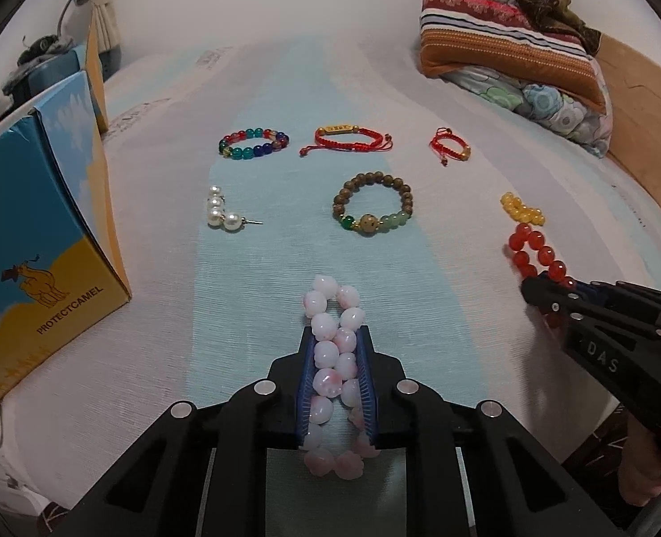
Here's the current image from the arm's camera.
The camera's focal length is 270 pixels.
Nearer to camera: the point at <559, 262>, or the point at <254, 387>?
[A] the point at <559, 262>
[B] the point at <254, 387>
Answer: B
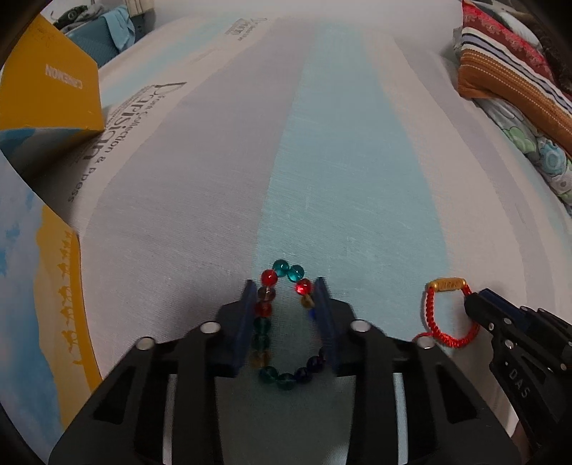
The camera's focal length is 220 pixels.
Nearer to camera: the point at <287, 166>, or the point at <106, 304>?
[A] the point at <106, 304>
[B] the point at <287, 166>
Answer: A
